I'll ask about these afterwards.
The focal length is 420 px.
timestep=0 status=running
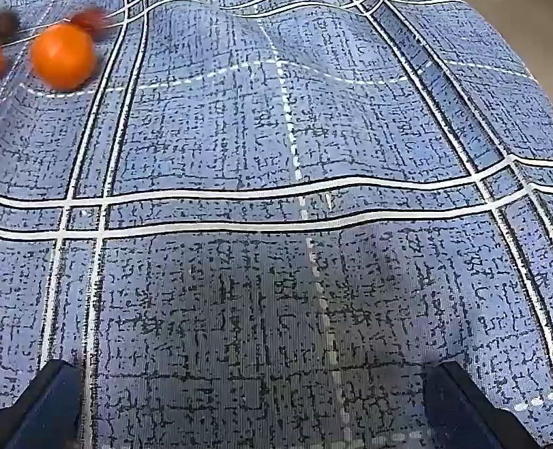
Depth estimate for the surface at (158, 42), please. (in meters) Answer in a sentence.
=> In this image, the depth of the surface at (158, 42) is roughly 0.208 m.
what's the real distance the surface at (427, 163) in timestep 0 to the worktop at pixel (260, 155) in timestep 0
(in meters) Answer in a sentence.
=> The worktop at pixel (260, 155) in timestep 0 lies at a distance from the surface at (427, 163) in timestep 0 of about 0.066 m.
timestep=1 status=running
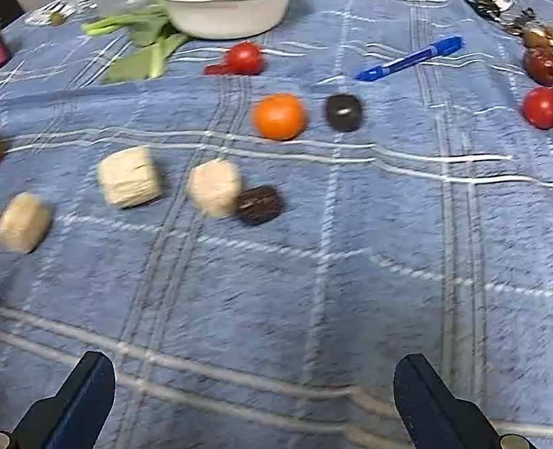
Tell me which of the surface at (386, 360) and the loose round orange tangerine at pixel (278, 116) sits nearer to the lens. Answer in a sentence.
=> Of the surface at (386, 360) and the loose round orange tangerine at pixel (278, 116), nearest the camera position is the surface at (386, 360).
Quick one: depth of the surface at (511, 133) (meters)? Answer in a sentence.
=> The range from the camera to the surface at (511, 133) is 0.253 m.
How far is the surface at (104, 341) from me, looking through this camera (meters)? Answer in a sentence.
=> The estimated depth of the surface at (104, 341) from the camera is 0.185 m.
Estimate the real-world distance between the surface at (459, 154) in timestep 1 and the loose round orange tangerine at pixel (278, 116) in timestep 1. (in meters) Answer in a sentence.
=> distance from the surface at (459, 154) in timestep 1 to the loose round orange tangerine at pixel (278, 116) in timestep 1 is roughly 0.117 m
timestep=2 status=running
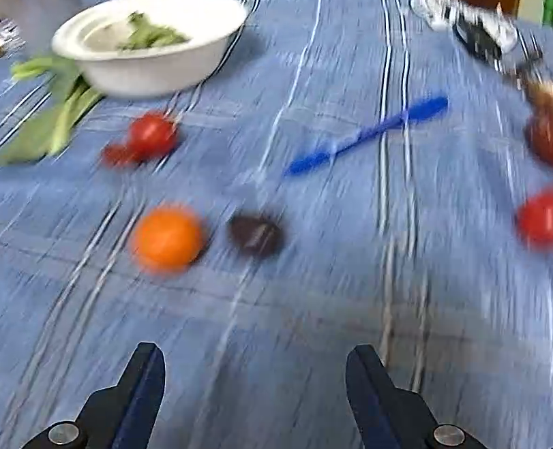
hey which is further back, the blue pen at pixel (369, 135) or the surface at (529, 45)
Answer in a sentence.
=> Depth comparison of the blue pen at pixel (369, 135) and the surface at (529, 45): the farther is the surface at (529, 45).
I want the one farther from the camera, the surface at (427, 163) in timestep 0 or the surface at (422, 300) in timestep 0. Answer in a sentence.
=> Given the surface at (427, 163) in timestep 0 and the surface at (422, 300) in timestep 0, the farther one from the lens is the surface at (427, 163) in timestep 0.
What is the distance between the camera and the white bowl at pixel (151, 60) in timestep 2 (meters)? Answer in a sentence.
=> Seen from the camera, the white bowl at pixel (151, 60) in timestep 2 lies at a depth of 0.256 m.
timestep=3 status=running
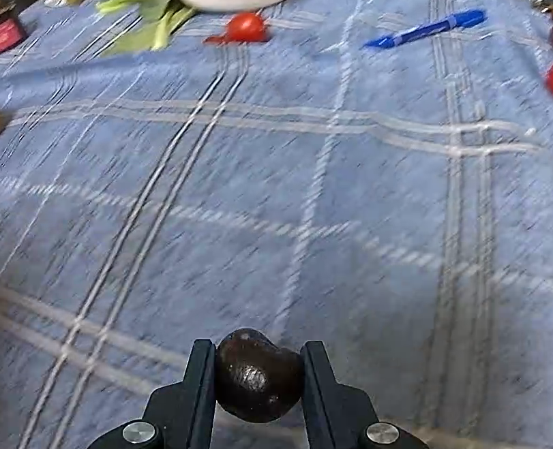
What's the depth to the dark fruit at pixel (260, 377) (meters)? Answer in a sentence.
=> The depth at the dark fruit at pixel (260, 377) is 0.104 m.
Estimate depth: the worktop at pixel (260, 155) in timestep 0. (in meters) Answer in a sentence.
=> The depth of the worktop at pixel (260, 155) in timestep 0 is 0.158 m.
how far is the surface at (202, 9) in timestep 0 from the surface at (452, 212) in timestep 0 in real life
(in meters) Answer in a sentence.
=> Measured in 3D, the distance from the surface at (452, 212) in timestep 0 to the surface at (202, 9) in timestep 0 is 0.187 m.
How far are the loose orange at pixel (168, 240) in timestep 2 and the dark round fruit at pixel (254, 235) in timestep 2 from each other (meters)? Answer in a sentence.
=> The real-world distance between the loose orange at pixel (168, 240) in timestep 2 and the dark round fruit at pixel (254, 235) in timestep 2 is approximately 0.040 m.
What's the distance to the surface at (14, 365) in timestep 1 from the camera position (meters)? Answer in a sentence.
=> The depth of the surface at (14, 365) in timestep 1 is 0.178 m.
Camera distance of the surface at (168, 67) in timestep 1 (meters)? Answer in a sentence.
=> From the lens, the surface at (168, 67) in timestep 1 is about 0.352 m away.
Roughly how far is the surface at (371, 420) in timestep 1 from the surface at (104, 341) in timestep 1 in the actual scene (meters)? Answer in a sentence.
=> Between the surface at (371, 420) in timestep 1 and the surface at (104, 341) in timestep 1, the distance is 0.128 m.
